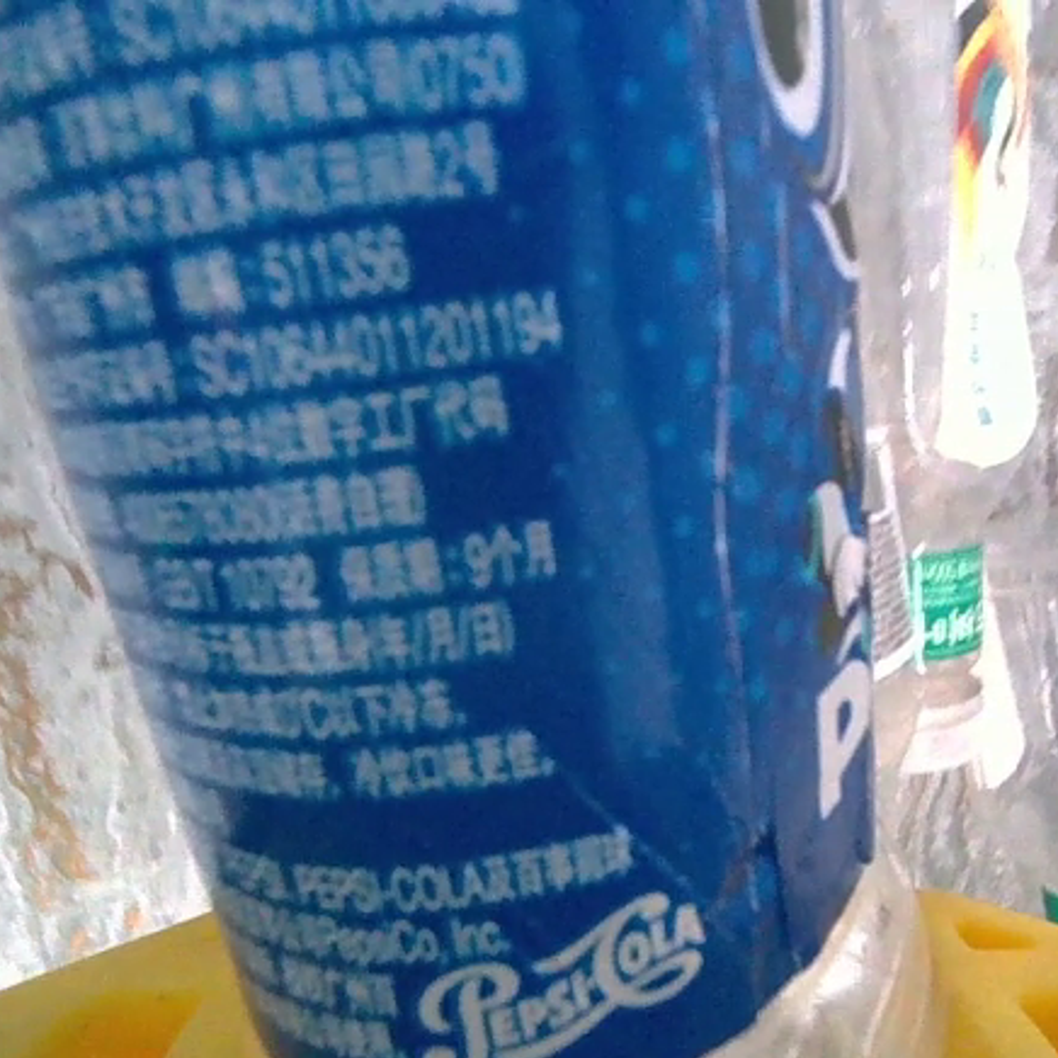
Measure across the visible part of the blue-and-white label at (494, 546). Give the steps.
Physical size ≈ 5.0 cm
Edge pixels: (101, 565), (862, 530)
Size in pixels = √((862 - 101)² + (565 - 530)²) = 762 px
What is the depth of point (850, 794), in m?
0.07
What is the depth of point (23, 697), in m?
0.16
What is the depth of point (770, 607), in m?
0.06
